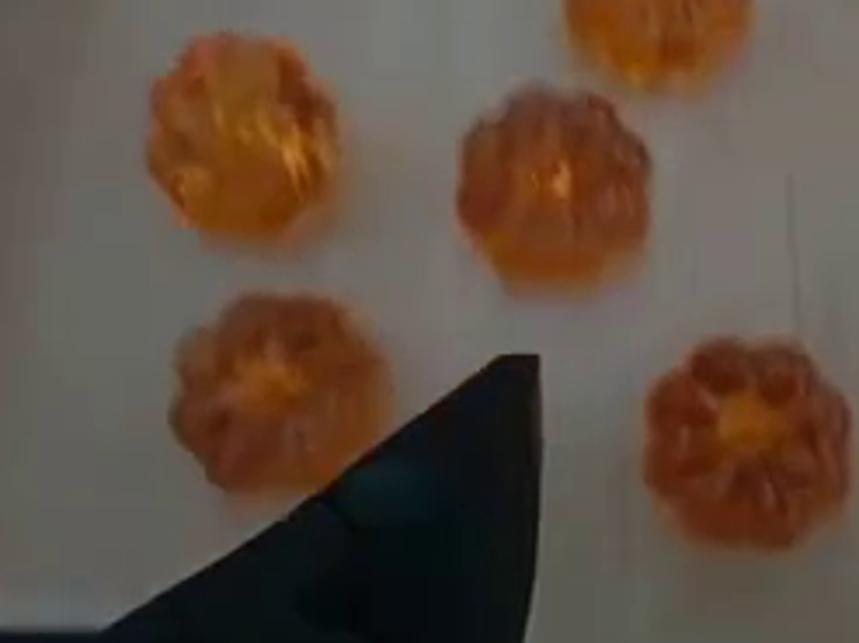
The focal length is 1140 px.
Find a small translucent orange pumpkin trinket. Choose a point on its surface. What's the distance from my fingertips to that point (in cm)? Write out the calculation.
Where the fingertips would meet: pixel (704, 401), depth ≈ 10.9 cm
Small translucent orange pumpkin trinket: pixel (745, 457), depth ≈ 12.6 cm
Ahead = object depth − fingertip depth = 12.6 − 10.9 = 1.7 cm
Right of the fingertips ≈ 0.6 cm
Down from the fingertips ≈ 0.9 cm
Straight-line distance = √(ahead² + right² + down²) = √(1.7² + 0.6² + 0.9²) = 2.0 cm
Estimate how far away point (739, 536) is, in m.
0.126
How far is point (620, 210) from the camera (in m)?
0.131
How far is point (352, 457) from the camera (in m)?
0.127
